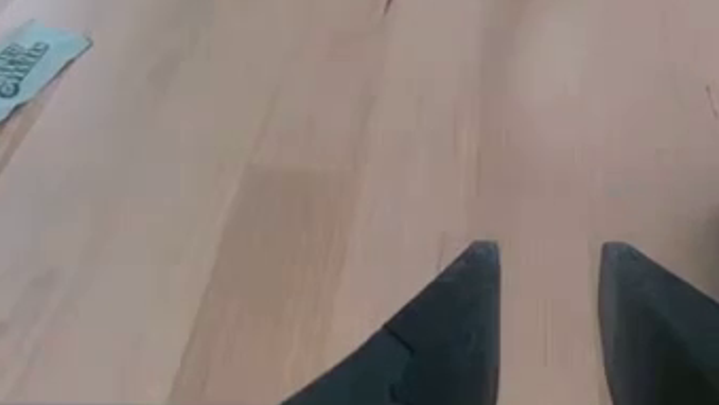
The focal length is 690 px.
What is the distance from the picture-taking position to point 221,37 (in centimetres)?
34.8

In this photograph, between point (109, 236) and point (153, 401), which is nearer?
point (153, 401)

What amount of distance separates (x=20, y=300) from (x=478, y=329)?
23.1 cm

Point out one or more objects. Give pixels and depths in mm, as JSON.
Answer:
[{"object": "packet", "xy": [9, 71], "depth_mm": 336}]

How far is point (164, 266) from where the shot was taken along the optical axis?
0.269 meters

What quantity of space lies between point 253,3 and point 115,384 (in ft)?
0.667

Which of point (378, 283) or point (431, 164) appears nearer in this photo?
point (378, 283)

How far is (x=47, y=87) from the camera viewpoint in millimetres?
329

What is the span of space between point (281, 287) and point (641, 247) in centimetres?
14.1

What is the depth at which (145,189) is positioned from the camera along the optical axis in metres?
0.292

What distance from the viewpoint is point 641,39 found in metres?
0.337

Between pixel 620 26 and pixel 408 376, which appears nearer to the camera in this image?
pixel 408 376

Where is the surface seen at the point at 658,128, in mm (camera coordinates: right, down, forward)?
(139, -34, 298)

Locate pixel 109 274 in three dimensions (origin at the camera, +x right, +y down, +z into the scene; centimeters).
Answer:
(-8.8, 2.6, 26.9)

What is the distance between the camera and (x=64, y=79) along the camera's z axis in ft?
1.089

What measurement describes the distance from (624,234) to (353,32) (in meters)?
0.168

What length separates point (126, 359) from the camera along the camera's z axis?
248 millimetres

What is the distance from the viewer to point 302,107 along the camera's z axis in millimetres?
316
